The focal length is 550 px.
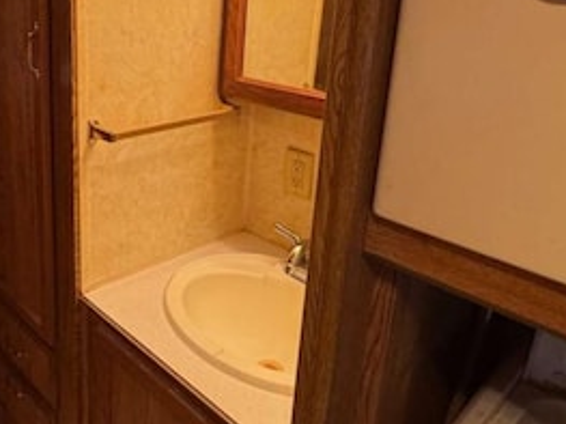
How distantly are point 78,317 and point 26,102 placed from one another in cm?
55

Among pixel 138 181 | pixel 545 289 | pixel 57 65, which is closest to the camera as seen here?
pixel 545 289

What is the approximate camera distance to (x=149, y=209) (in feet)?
4.78

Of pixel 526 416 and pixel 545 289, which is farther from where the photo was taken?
pixel 526 416

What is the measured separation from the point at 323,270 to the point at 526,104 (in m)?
0.29

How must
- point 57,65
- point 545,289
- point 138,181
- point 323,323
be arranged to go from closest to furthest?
point 545,289, point 323,323, point 57,65, point 138,181

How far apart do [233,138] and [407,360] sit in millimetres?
880

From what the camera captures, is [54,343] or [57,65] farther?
[54,343]

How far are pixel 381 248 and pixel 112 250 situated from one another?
862mm

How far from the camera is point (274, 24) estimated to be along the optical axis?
1.43m

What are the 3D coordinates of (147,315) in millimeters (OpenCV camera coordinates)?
(-328, 234, 1310)

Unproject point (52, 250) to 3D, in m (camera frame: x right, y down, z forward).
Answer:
(-0.59, 0.10, 1.35)

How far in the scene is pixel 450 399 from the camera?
121cm

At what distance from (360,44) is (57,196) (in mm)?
930

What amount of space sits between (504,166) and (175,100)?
3.17 feet

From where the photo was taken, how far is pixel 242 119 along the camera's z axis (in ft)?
5.38

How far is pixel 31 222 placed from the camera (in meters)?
1.40

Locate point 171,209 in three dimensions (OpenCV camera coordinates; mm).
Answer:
(-318, -11, 1517)

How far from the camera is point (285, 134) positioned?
5.26ft

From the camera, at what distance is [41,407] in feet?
5.30

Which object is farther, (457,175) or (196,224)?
(196,224)

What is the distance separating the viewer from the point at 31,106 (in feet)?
4.14

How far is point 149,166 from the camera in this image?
1.41 meters
